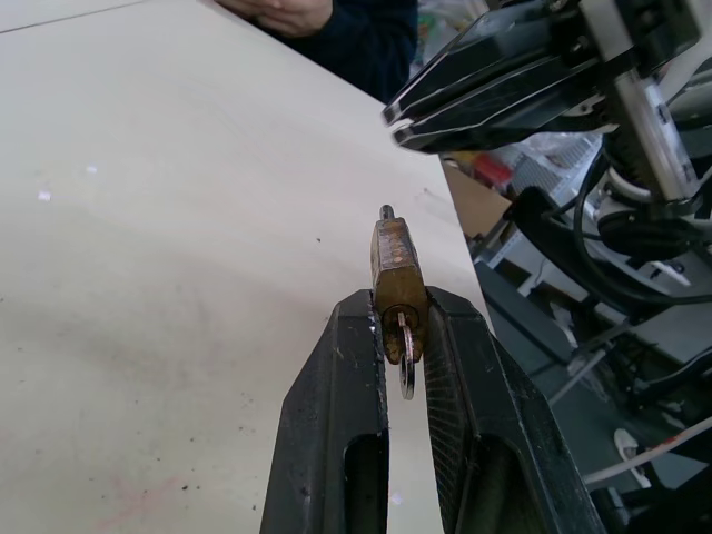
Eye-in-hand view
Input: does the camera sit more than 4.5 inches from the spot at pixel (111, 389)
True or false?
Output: True.
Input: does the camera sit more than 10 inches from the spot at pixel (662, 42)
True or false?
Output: False.
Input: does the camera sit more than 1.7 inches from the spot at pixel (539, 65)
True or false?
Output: True.
